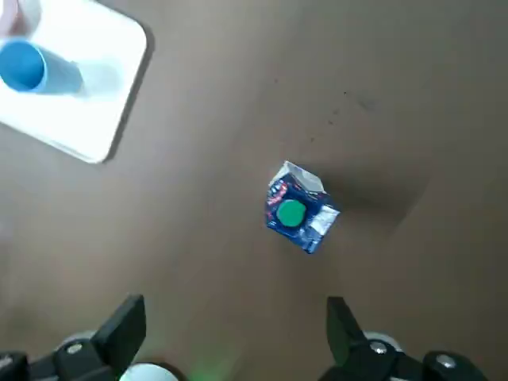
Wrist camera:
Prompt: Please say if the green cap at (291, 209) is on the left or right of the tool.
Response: right

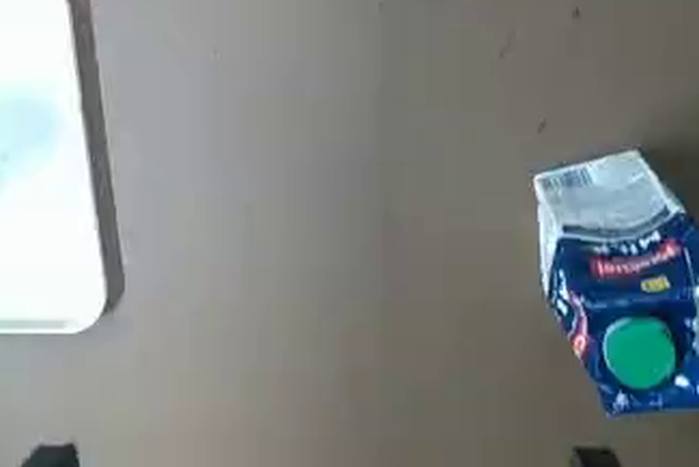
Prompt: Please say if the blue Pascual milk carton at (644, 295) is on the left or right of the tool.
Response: right

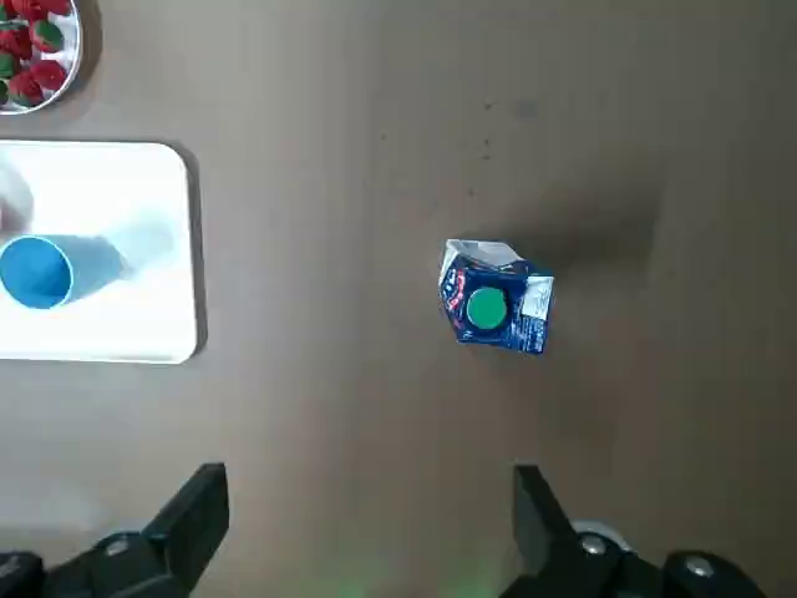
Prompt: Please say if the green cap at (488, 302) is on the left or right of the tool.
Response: right

